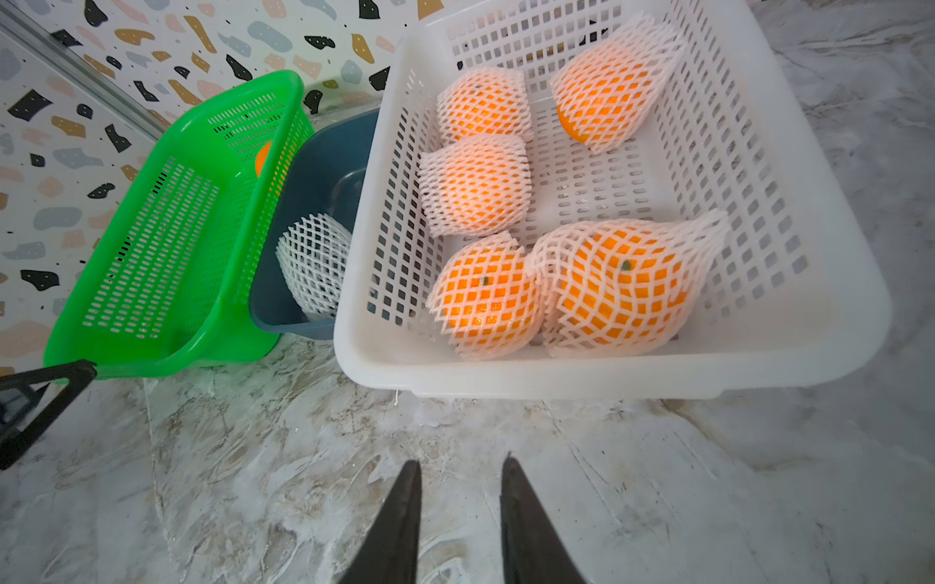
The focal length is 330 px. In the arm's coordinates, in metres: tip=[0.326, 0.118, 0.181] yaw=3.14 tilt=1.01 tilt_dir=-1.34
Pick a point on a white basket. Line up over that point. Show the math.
White basket: at (790, 317)
Going straight down, the gripper lands at: (542, 481)
Gap right in the picture ≈ 0.132 m
Gap up in the picture ≈ 0.061 m
Picture right, in the arm's axes = (cos(yaw), sin(yaw)) = (cos(3.14), sin(3.14)) = (-1.000, 0.002)
Picture up, in the arm's axes = (-sin(yaw), cos(yaw)) = (-0.002, -1.000)
Move = gap right × picture right + gap up × picture up = 0.132 × (-1.000, 0.002) + 0.061 × (-0.002, -1.000) = (-0.132, -0.061) m
Target = tip + move = (0.326, 0.118) + (-0.132, -0.061) = (0.194, 0.057) m
Distance to move = √((-0.132)² + (-0.061)²) = 0.145 m
Lined up already (within 0.02 m)? 0.145 ≥ 0.02, so no
